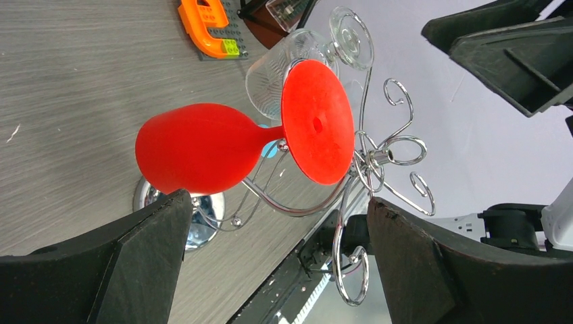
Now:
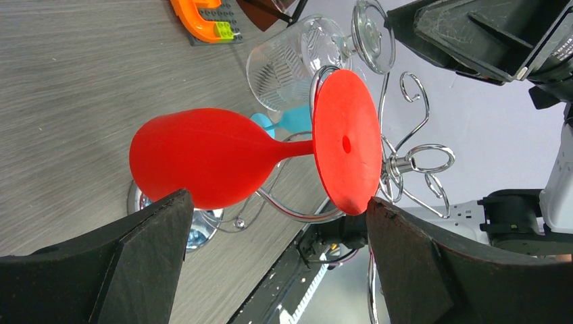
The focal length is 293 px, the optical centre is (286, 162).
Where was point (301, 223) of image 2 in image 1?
[302, 232]
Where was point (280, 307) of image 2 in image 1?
[279, 314]
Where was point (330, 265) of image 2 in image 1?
[332, 277]
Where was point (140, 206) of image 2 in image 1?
[144, 203]
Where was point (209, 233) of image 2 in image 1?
[209, 235]
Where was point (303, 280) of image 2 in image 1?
[304, 289]
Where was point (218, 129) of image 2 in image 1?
[208, 119]
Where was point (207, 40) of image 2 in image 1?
[215, 55]
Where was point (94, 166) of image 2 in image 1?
[105, 165]
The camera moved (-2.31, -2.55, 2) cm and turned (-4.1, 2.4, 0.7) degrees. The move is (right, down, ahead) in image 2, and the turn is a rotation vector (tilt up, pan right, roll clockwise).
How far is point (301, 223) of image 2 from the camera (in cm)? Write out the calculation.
Match in image 1: (302, 232)
Lens distortion: small
With the camera's turn undone = (302, 232) rotated by (4.1, -2.4, -0.7) degrees = (290, 210)
Shift in y = 210 - 223 = -13 px
Pixels from centre = 210 - 162 = 48 px
Depth = (focal length * move down - pixels from centre * move ahead) / shift = (293 * (-2.55) - 48 * 2) / (-13) = (-747.15 - 96) / (-13) = -843.15 / (-13) = 64.9 cm
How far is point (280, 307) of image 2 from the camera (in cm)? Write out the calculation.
Match in image 1: (279, 314)
Lens distortion: small
With the camera's turn undone = (279, 314) rotated by (4.1, -2.4, -0.7) degrees = (269, 289)
Shift in y = 289 - 307 = -18 px
Pixels from centre = 289 - 162 = 127 px
Depth = (focal length * move down - pixels from centre * move ahead) / shift = (293 * (-2.55) - 127 * 2) / (-18) = (-747.15 - 254) / (-18) = -1001.15 / (-18) = 55.6 cm
